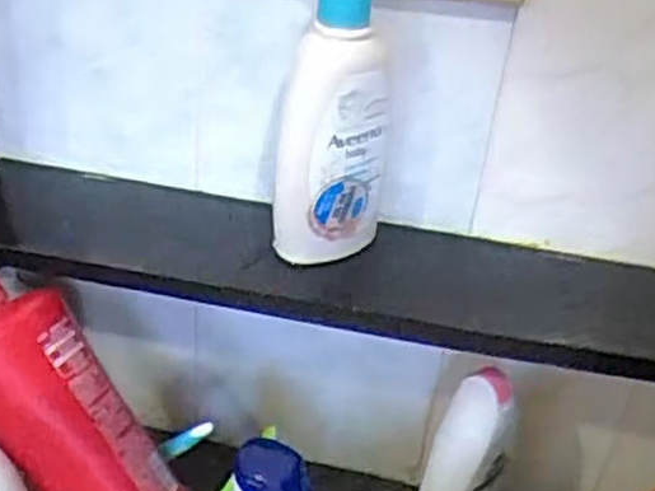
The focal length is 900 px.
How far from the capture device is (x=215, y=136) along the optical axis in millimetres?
628

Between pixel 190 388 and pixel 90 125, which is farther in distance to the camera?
pixel 190 388

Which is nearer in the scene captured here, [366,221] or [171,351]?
[366,221]

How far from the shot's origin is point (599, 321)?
2.015 ft

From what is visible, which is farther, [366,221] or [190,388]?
[190,388]

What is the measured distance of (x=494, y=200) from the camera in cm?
61.7

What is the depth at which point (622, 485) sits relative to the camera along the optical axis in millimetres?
743

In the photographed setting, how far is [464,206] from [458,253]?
1.30 inches

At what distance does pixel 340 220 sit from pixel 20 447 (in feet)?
0.805

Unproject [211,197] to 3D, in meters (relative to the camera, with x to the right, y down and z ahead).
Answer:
(-0.084, -0.035, 0.650)

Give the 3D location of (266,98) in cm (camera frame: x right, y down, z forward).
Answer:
(-4.1, -9.9, 60.4)

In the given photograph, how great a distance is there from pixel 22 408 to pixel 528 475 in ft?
1.376

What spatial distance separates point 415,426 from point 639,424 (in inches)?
6.96

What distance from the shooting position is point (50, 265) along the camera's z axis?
0.587 meters

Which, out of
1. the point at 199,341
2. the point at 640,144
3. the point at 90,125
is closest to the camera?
the point at 640,144

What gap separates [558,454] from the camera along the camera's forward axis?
2.427 ft

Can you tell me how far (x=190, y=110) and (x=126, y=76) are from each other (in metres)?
0.049

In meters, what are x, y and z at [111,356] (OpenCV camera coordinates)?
(-0.185, 0.095, 0.773)

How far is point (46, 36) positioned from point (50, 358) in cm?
21.9

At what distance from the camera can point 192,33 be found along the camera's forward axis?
58.8cm

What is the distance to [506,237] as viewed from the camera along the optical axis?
0.631 m

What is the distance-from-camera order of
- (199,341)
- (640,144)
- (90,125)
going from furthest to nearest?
(199,341)
(90,125)
(640,144)

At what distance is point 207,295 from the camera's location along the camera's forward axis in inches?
22.69
